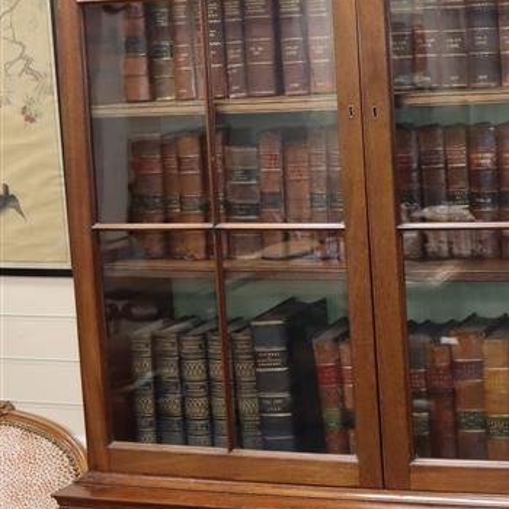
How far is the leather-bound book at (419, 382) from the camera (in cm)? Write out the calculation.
Edge pixels: (417, 326), (421, 457)
Physical span ≈ 25.0 cm
Span in the image = √((421 - 417)² + (457 - 326)²) = 131 px
Focal length ≈ 1410 px
Depth = focal length · physical span / span in the image = 1410 · 25.0 / 131 = 269.1 cm
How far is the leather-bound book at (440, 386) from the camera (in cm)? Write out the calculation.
Edge pixels: (437, 329), (446, 458)
Physical span ≈ 24.6 cm
Span in the image = √((446 - 437)² + (458 - 329)²) = 129 px
Depth = focal length · physical span / span in the image = 1410 · 24.6 / 129 = 268.9 cm
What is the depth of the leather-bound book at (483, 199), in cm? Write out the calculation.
Edge pixels: (481, 123), (486, 259)
Physical span ≈ 25.1 cm
Span in the image = √((486 - 481)² + (259 - 123)²) = 136 px
Depth = focal length · physical span / span in the image = 1410 · 25.1 / 136 = 260.2 cm
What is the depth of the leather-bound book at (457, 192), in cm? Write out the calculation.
Edge pixels: (455, 125), (460, 259)
Physical span ≈ 24.9 cm
Span in the image = √((460 - 455)² + (259 - 125)²) = 134 px
Depth = focal length · physical span / span in the image = 1410 · 24.9 / 134 = 262.0 cm
